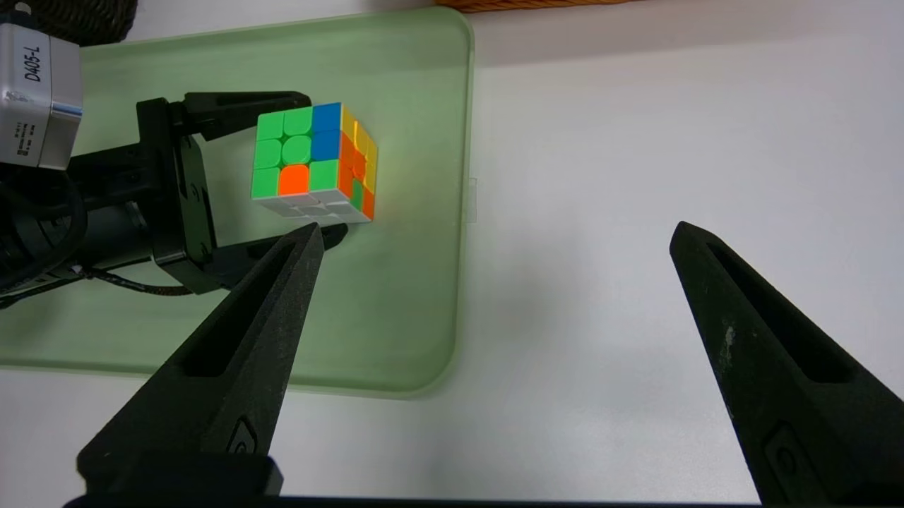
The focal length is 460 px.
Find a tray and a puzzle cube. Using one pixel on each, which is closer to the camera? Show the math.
Tray: pixel (384, 62), depth ~ 34.0 cm
Puzzle cube: pixel (315, 150), depth ~ 26.4 cm
Compare the depths: 26.4 < 34.0
Closer: puzzle cube
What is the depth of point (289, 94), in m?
0.295
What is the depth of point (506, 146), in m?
0.304
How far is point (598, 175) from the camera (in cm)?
28.7
